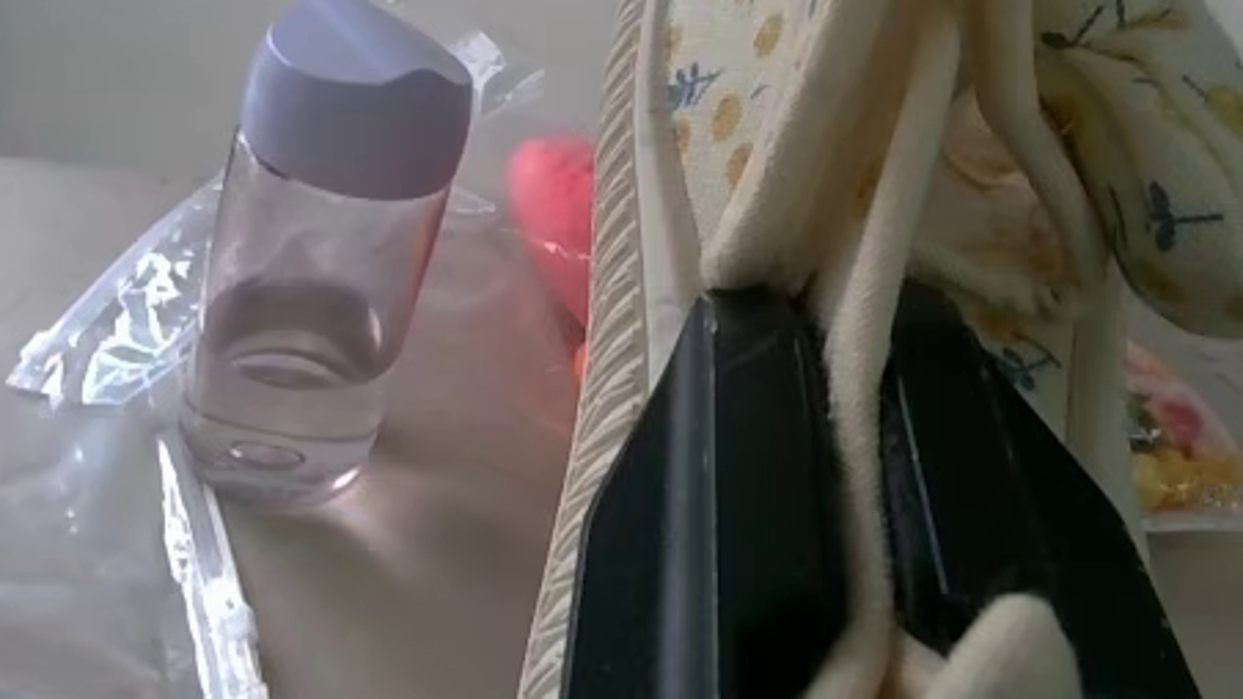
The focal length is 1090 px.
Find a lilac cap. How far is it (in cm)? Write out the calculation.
Location: (356, 105)
Endpoints: (260, 53), (461, 154)
Apparent span = √((461 − 260)² + (154 − 53)²) = 225 px
True span ≈ 5.1 cm
Distance = focal length × true span / apparent span = 1090 × 5.1 / 225 = 24.7 cm
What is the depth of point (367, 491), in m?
0.315
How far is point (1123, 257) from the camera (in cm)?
9.4
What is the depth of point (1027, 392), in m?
0.096
